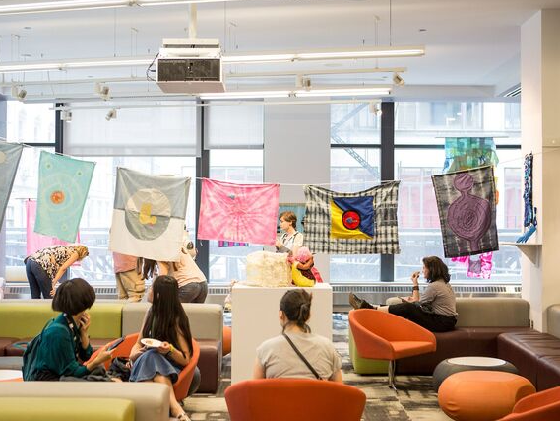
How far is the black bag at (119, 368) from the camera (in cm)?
511.7
